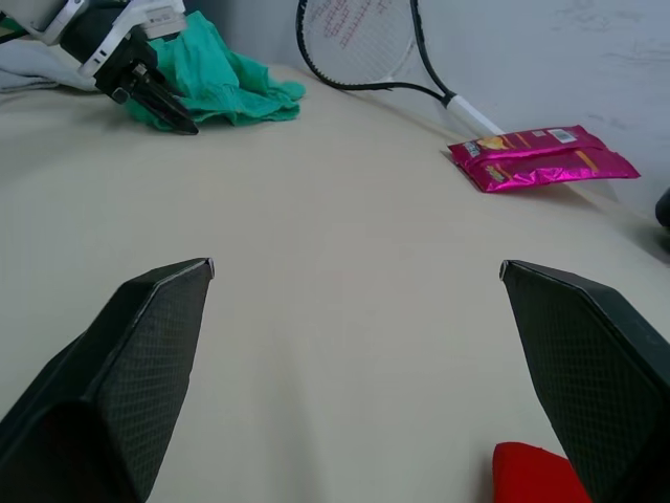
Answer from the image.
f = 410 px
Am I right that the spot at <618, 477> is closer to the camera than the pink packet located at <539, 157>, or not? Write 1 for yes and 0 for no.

1

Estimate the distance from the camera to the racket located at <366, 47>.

31.0 in

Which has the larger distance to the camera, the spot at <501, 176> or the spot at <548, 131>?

the spot at <548, 131>

